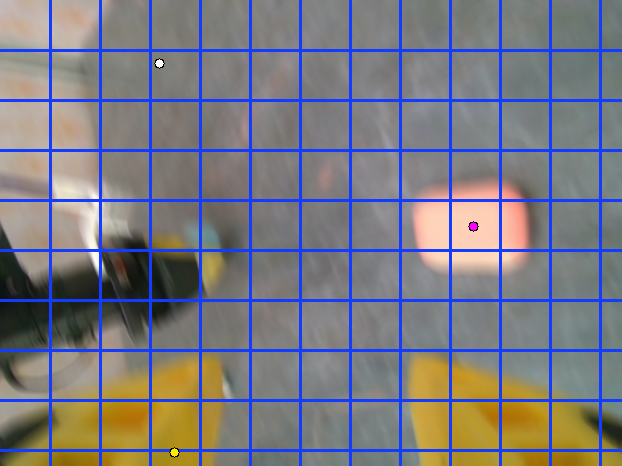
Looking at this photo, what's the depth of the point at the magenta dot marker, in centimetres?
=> 19.9 centimetres
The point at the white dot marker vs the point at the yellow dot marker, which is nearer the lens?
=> The point at the yellow dot marker
